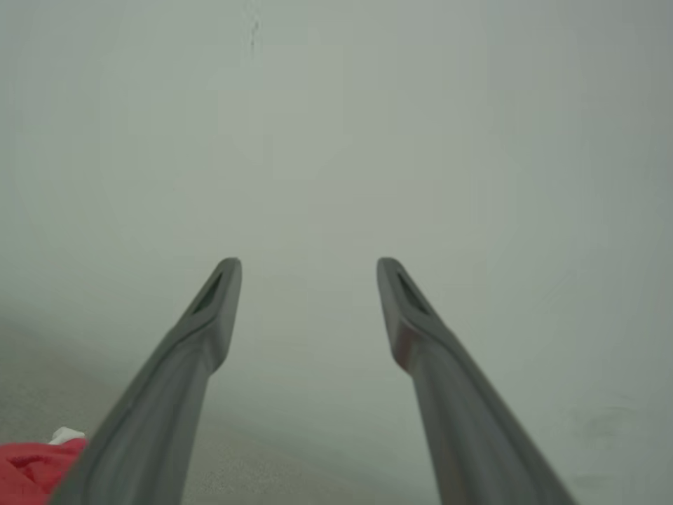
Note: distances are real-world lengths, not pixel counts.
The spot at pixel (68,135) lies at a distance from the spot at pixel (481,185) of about 70.5 centimetres.
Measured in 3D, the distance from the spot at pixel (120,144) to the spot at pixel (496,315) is 67.4 centimetres.
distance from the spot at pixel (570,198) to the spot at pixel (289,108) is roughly 43.3 centimetres
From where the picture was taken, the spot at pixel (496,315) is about 52.3 centimetres away.
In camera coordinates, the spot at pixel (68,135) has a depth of 56.1 centimetres.
